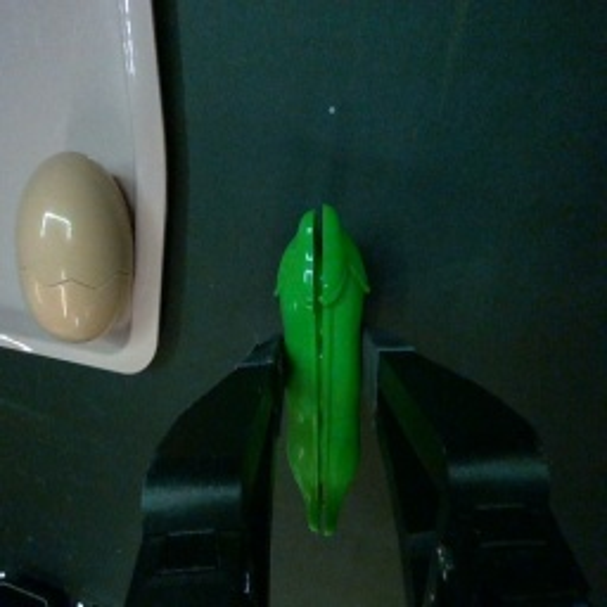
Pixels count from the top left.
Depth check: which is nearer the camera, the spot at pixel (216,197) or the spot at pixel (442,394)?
The spot at pixel (442,394).
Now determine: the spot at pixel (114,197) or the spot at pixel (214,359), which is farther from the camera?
The spot at pixel (214,359).
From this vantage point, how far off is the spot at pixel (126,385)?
About 22 centimetres.
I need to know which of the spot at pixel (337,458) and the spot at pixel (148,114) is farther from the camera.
The spot at pixel (148,114).
